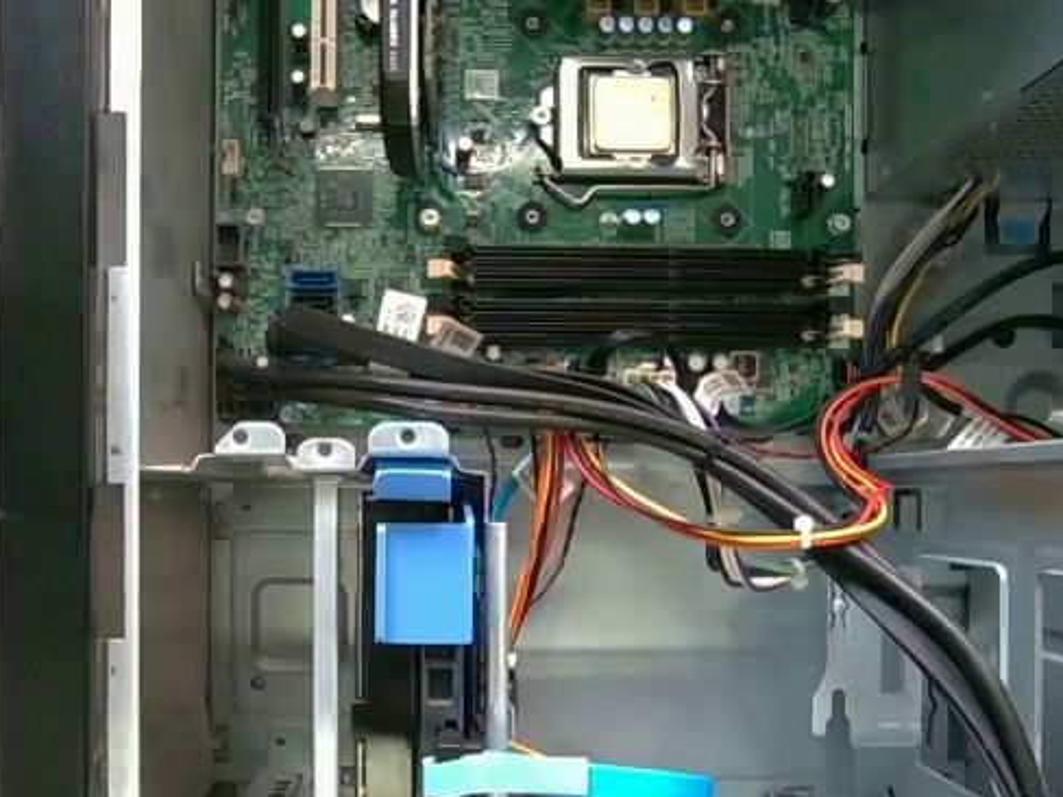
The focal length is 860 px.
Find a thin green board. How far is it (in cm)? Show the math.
Pixel: (787, 72)
Endpoints: (240, 160), (852, 160)
Size in the image = 852 - 240 = 612 px
Real size: about 23.7 cm
Distance from the camera = focal length * real size / size in the image = 860 * 23.7 / 612 = 33.3 cm
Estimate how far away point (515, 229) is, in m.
0.329
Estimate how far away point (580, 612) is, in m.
0.345
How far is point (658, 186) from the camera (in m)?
0.326
